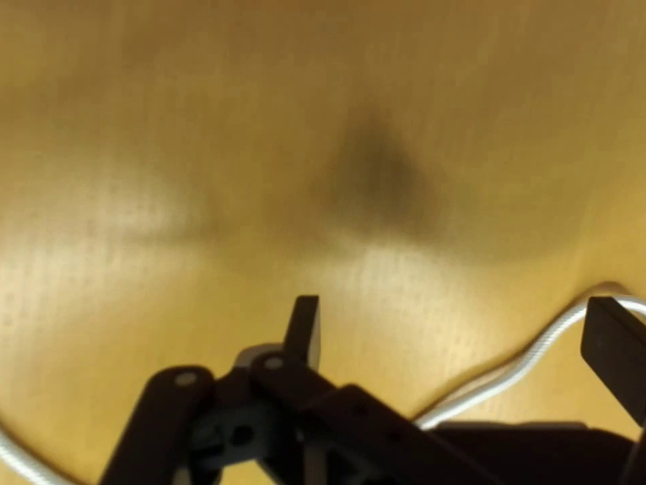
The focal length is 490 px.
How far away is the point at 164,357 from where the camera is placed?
20.3 centimetres

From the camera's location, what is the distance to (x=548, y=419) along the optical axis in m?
0.248

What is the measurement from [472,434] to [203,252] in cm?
13.2

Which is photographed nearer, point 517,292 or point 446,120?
point 446,120

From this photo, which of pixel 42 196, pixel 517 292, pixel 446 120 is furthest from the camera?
pixel 517 292

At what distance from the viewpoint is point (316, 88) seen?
0.190 metres

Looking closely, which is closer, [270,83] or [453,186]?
[270,83]

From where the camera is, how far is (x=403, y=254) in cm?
21.3

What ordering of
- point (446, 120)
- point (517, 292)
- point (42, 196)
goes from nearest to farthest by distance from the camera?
point (42, 196)
point (446, 120)
point (517, 292)

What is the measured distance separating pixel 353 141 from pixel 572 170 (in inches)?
4.12

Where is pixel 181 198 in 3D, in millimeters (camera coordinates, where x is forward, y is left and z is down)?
(189, 53, -16)

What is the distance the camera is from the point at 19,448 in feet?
0.653

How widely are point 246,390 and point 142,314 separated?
9.9cm

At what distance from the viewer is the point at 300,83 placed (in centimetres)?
18.8

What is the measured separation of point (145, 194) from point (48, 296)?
5.1 centimetres

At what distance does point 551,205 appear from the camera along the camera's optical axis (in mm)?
221

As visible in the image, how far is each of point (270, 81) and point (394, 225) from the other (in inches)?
3.00

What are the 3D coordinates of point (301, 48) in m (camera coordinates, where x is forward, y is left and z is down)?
(0.185, 0.008, -0.072)

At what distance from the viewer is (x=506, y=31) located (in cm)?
19.9

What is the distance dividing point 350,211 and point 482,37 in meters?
0.089

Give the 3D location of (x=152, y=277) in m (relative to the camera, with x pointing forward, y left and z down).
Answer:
(0.195, 0.065, 0.013)

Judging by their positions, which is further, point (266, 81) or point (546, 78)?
point (546, 78)

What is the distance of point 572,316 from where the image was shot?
0.763 feet
